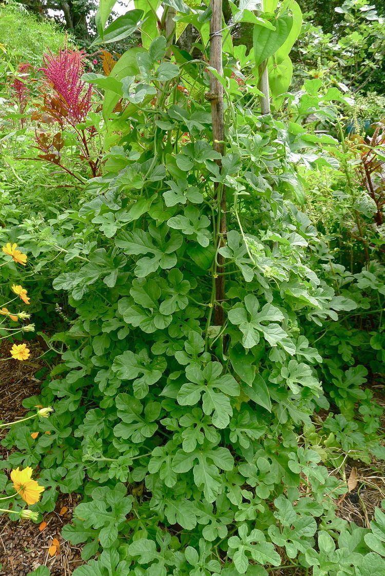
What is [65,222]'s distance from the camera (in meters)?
1.58

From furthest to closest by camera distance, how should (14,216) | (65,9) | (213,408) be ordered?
(65,9) → (14,216) → (213,408)

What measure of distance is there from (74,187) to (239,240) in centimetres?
96

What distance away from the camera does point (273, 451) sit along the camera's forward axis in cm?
117

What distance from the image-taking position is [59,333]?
1.45 metres

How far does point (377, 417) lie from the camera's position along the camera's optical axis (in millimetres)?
1484

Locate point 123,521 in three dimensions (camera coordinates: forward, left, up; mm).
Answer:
(1040, 194, -664)

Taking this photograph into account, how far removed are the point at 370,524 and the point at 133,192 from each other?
121cm

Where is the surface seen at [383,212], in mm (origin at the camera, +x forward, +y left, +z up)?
(1632, -850, 334)

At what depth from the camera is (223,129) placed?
1044mm

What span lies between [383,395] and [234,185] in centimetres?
130

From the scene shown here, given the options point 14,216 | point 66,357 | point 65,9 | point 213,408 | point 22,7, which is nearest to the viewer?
point 213,408

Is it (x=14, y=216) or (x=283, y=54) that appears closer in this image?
(x=283, y=54)

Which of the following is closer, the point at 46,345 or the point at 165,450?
the point at 165,450

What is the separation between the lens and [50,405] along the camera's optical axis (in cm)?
139

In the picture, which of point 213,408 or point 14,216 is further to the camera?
point 14,216

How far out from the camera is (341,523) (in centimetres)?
112

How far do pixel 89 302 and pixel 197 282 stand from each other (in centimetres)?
37

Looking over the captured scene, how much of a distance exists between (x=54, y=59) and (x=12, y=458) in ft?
5.14

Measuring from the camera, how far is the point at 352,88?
3.70 meters

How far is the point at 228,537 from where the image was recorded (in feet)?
3.54

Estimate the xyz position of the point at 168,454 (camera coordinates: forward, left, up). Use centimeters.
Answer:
(105, 7, -48)

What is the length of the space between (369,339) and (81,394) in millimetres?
1209
